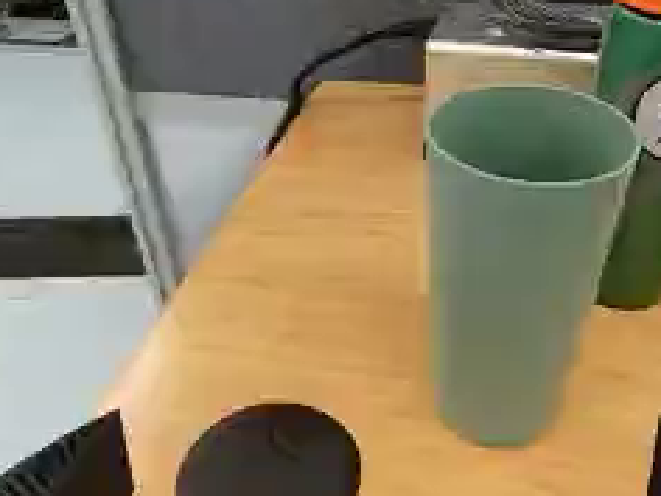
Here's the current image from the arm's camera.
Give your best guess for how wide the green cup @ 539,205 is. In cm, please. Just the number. 7.2
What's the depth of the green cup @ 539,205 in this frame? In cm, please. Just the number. 24.7
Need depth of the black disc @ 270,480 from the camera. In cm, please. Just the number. 33.7
